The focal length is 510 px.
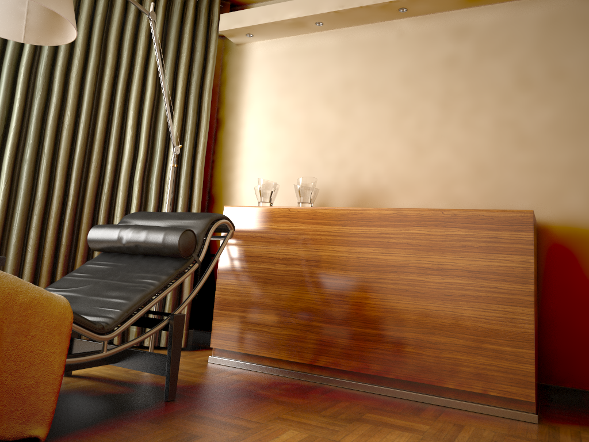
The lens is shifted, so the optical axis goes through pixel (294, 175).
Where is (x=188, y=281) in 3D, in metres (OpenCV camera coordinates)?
(-0.68, 0.68, 3.27)

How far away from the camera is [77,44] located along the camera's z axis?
3.31 m

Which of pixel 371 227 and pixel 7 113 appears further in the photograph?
pixel 7 113

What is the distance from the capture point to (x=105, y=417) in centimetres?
179

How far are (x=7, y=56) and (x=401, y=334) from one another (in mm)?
2826

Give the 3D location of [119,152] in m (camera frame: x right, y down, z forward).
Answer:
(-1.17, -0.15, 3.39)

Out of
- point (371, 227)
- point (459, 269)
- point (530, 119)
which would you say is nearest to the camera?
point (459, 269)

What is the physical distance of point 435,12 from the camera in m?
3.12

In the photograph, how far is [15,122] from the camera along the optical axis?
122 inches

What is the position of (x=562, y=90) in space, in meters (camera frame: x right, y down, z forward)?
(1.44, -0.46, 2.72)

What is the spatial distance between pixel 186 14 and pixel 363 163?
5.47ft

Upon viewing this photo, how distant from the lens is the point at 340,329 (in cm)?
257

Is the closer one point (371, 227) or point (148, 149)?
point (371, 227)

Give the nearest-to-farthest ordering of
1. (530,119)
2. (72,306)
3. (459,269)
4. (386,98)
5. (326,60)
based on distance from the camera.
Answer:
(72,306)
(459,269)
(530,119)
(386,98)
(326,60)

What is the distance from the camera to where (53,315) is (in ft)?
5.18

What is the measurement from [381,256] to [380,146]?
0.83 metres

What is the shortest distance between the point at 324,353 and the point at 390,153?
124 cm

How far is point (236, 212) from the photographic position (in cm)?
298

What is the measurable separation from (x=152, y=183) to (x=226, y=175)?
20.8 inches

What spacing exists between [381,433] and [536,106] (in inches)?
74.6

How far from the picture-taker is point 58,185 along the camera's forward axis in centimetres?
315

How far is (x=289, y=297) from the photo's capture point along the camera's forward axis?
273 centimetres

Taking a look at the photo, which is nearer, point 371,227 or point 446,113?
point 371,227
